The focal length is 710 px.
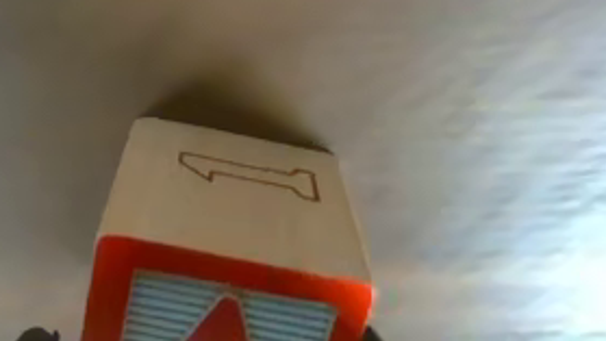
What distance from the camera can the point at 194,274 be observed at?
0.240ft

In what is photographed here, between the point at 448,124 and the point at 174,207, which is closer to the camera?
the point at 174,207

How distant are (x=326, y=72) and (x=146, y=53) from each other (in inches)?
0.97

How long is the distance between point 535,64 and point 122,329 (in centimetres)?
6.3

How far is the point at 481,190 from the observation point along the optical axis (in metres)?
0.11

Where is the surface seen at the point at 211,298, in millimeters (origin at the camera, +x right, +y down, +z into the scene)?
(-10, 13, 74)

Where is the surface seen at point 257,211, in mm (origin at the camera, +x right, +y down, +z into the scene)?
(-6, 5, 83)

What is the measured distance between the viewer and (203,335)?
0.08 meters

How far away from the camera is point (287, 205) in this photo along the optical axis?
8.6cm

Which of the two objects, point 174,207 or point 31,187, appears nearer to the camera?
point 174,207

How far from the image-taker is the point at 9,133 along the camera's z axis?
0.10 m

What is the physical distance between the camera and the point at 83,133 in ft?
0.32

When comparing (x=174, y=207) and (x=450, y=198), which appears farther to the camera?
(x=450, y=198)

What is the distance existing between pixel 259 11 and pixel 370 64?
17 mm

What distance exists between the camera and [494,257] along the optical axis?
11.4cm

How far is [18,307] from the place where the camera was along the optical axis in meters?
0.11

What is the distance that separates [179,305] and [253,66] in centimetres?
3.6

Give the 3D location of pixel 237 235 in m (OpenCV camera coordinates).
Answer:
(-0.007, 0.007, 0.077)

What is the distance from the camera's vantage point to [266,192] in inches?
3.44
